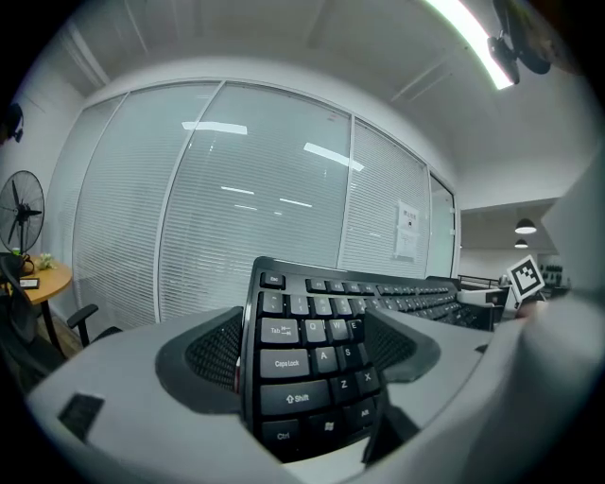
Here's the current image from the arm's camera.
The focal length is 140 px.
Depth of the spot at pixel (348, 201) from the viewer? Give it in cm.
91.0 centimetres
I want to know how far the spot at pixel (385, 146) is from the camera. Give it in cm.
104.6 centimetres
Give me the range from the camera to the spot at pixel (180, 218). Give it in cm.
62.3 centimetres
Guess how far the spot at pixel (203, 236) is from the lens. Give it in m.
0.667 metres
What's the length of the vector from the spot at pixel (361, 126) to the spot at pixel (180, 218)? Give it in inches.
58.5 inches
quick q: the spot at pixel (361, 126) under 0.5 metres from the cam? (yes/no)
no
